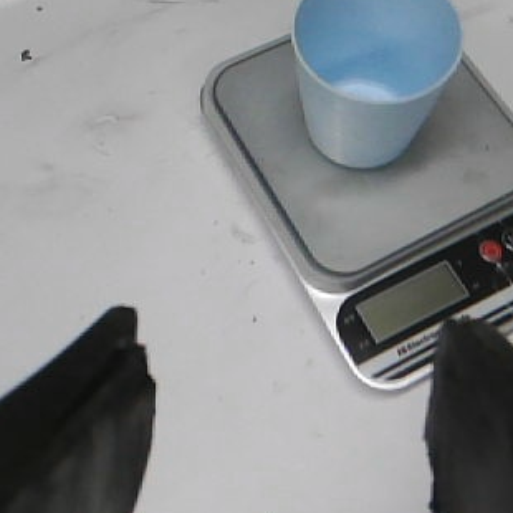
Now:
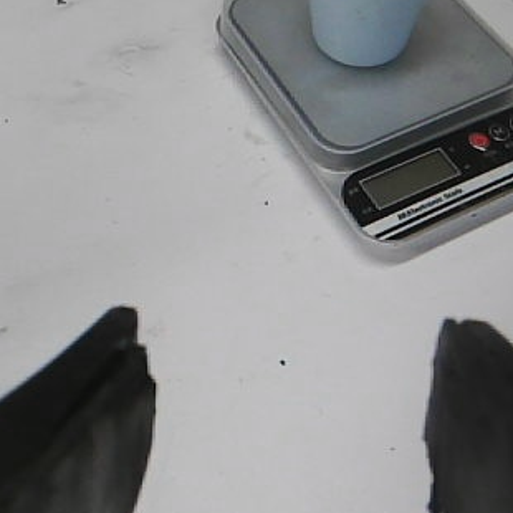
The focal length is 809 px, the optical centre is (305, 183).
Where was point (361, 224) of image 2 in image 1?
[356, 361]
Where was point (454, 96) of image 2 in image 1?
[464, 202]
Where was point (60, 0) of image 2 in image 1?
[25, 55]
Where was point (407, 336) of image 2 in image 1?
[405, 492]
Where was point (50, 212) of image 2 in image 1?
[18, 338]
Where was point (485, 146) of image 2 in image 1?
[497, 258]
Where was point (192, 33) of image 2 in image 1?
[174, 97]
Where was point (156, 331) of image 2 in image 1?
hidden
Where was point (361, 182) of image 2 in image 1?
[358, 308]
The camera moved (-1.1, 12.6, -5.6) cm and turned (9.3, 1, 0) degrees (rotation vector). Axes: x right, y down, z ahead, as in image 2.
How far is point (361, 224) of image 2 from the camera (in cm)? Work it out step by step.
In image 1: (356, 361)
Lens distortion: small
Corrected for the turn = (356, 361) rotated by (-9.3, -1, 0) degrees = (344, 505)
Shift in y = 505 - 224 = 281 px
Pixels from centre = 505 - 183 = 322 px
Depth = (focal length × move down - pixels from centre × move ahead) / shift = (809 × 12.6 - 322 × (-5.6)) / 281 = (10193.4 - (-1803.2)) / 281 = 11996.6 / 281 = 42.7 cm
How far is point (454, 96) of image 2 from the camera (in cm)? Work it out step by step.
In image 1: (464, 202)
Lens distortion: small
Corrected for the turn = (464, 202) rotated by (-9.3, -1, 0) degrees = (452, 335)
Shift in y = 335 - 96 = 239 px
Pixels from centre = 335 - 183 = 152 px
Depth = (focal length × move down - pixels from centre × move ahead) / shift = (809 × 12.6 - 152 × (-5.6)) / 239 = (10193.4 - (-851.2)) / 239 = 11044.6 / 239 = 46.2 cm
